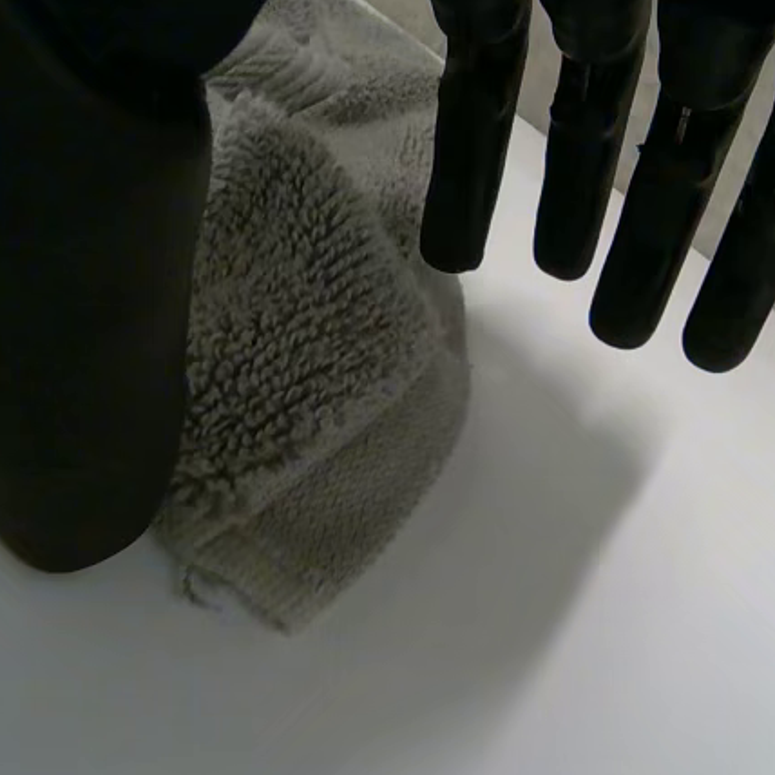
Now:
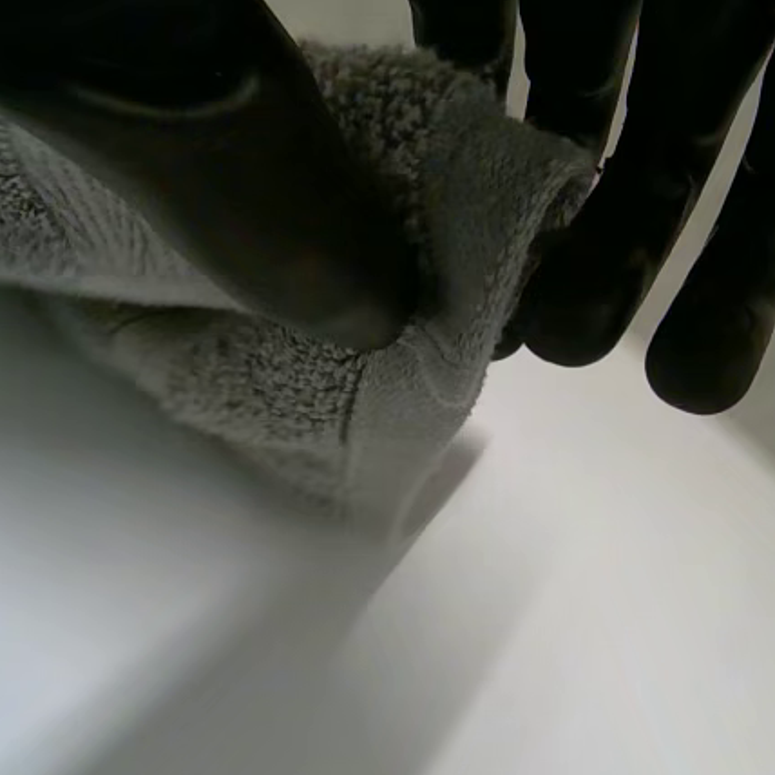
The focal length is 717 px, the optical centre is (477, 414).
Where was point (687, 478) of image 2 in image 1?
out of view
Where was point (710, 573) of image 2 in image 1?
out of view
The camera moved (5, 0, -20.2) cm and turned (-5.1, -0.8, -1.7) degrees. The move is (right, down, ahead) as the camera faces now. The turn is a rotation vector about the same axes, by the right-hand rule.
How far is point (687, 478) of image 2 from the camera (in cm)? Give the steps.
In image 1: out of view, so can't triangulate
Depth by eye: about 49.0 cm
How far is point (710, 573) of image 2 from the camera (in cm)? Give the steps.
In image 1: out of view, so can't triangulate
Depth by eye: about 43.0 cm
